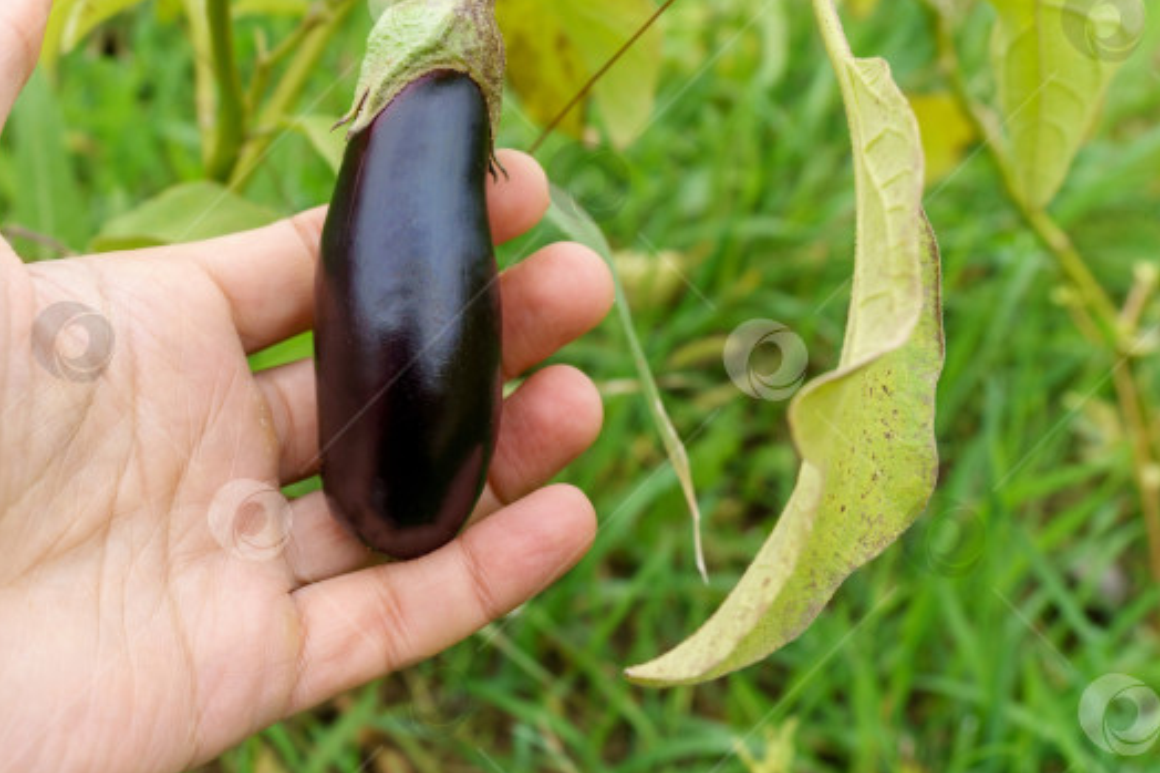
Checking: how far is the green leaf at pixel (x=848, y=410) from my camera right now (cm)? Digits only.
33.4
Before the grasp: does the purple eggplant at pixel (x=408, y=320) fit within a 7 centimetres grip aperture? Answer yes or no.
yes
